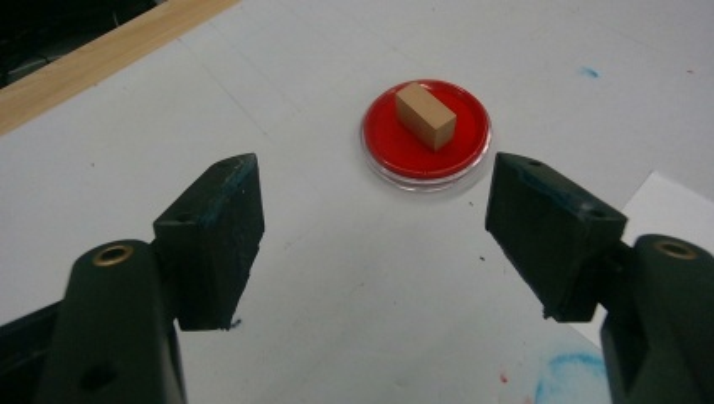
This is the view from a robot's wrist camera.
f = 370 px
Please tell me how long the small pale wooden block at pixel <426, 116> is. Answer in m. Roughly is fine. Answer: Approx. 0.04 m.
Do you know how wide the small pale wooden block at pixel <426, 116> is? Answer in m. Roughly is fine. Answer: Approx. 0.02 m.
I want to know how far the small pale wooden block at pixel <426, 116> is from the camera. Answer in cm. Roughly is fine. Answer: Approx. 20 cm.
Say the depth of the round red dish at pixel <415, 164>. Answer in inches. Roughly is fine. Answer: Approx. 8 in.
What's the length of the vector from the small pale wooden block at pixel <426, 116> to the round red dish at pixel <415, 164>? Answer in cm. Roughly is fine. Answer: Approx. 3 cm.
